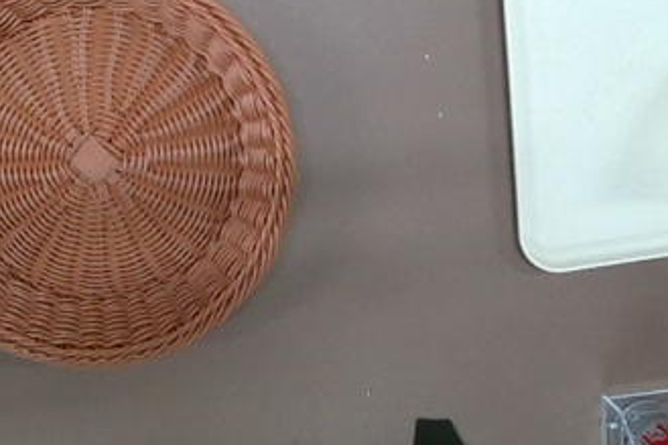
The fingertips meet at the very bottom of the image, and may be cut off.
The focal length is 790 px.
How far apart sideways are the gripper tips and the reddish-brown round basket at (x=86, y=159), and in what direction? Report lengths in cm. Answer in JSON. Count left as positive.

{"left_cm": 10.5}

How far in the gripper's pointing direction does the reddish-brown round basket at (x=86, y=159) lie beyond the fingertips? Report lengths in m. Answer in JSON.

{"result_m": 0.429}

